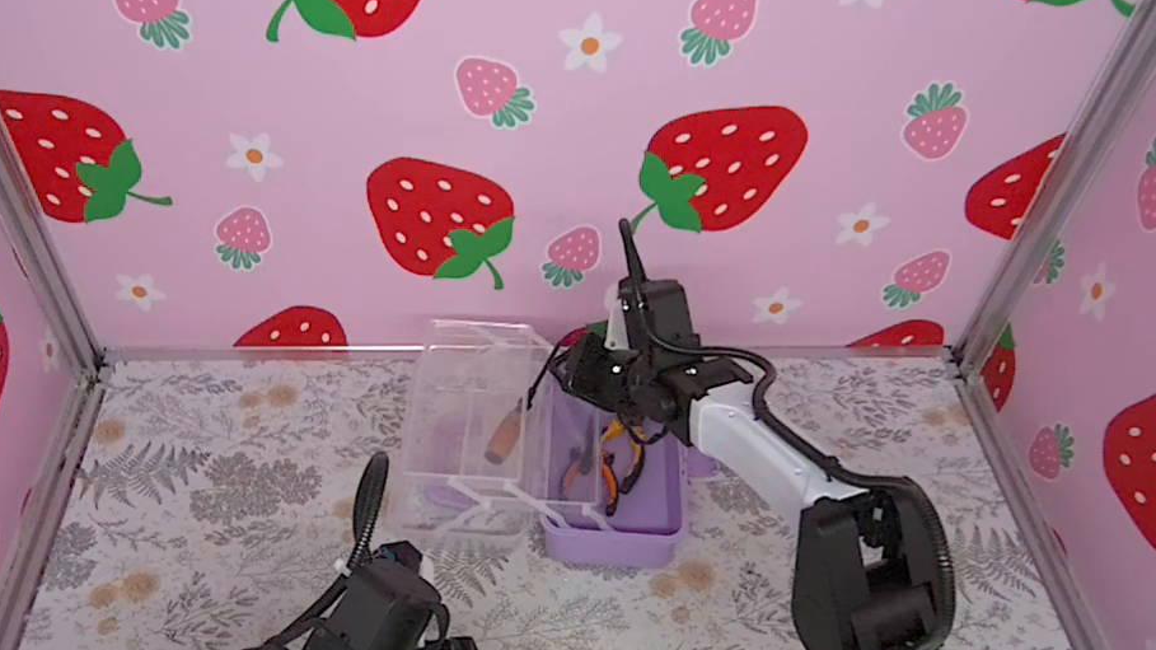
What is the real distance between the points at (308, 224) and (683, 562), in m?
0.599
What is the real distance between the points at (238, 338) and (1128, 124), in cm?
107.3
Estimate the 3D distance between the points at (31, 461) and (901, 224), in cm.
111.8
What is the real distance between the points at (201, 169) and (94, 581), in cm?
48.2
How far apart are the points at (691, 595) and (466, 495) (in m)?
0.274
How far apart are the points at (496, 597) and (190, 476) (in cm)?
40.4
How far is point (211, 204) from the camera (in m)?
1.109
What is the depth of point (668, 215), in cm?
111.5
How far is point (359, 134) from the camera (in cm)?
103.9
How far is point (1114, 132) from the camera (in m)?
0.989
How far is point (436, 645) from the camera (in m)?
0.737
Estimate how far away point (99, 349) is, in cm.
126.8
